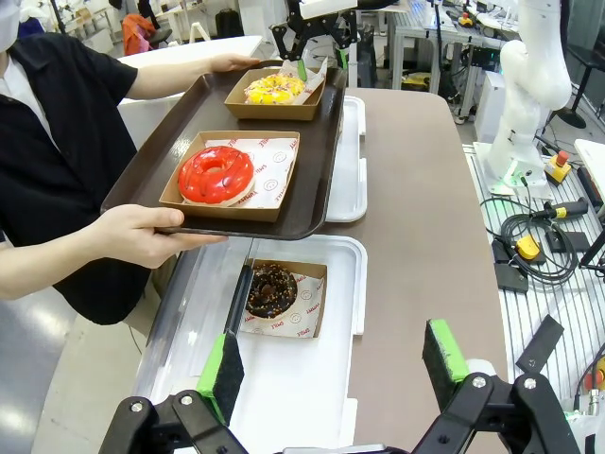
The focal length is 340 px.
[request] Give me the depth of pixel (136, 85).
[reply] Pixel (136, 85) sits about 0.616 metres away.
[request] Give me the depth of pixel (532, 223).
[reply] Pixel (532, 223) sits about 0.783 metres away.
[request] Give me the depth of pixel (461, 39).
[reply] Pixel (461, 39) sits about 1.884 metres away.
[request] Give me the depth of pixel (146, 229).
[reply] Pixel (146, 229) sits about 0.359 metres away.
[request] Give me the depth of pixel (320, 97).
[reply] Pixel (320, 97) sits about 0.510 metres away.
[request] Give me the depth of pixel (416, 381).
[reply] Pixel (416, 381) sits about 0.454 metres away.
